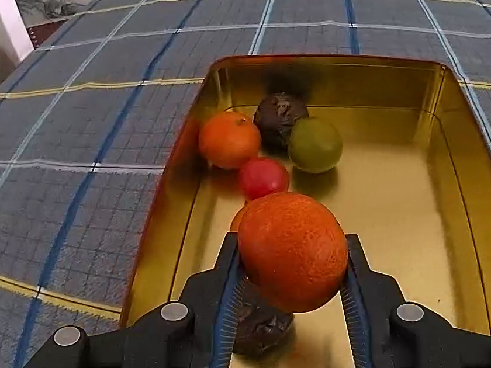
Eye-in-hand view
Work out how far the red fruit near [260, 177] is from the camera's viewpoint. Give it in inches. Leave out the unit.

8

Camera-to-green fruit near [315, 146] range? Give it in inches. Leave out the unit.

9

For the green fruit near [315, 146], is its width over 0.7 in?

Yes

